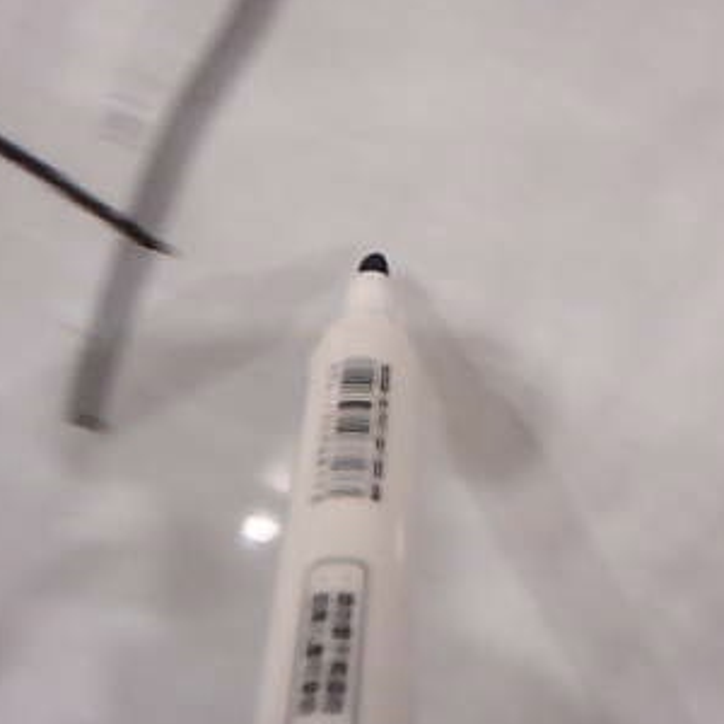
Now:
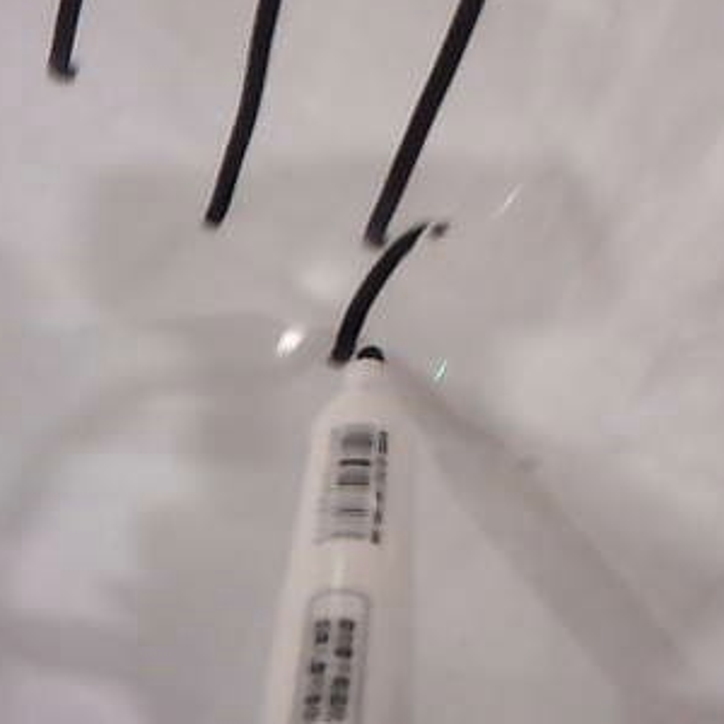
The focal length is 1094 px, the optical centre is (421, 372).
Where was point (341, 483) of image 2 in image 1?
moved
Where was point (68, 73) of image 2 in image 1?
[91, 424]
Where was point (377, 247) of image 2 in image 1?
hidden
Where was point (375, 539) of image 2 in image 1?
moved
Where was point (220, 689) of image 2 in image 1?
out of view
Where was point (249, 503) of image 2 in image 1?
out of view
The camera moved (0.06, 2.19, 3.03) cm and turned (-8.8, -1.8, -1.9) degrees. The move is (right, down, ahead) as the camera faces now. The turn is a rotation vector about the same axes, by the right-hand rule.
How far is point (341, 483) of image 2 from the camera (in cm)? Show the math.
Match in image 1: it moved, so can't triangulate
Depth by eye ≈ 13.1 cm
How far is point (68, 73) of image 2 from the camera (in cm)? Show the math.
Match in image 1: (91, 424)
Lens distortion: small
Corrected for the turn = (91, 424) rotated by (8.8, 1.8, 1.9) degrees = (128, 245)
Parallax in y = 245 - 73 = 172 px
Pixels from centre = 245 - 372 = -127 px
Depth = (focal length · move down - pixels from centre · move ahead) / parallax = (1094 · 2.19 - (-127) · 3.03) / 172 = (2395.86 - (-384.81)) / 172 = 2780.67 / 172 = 16.2 cm
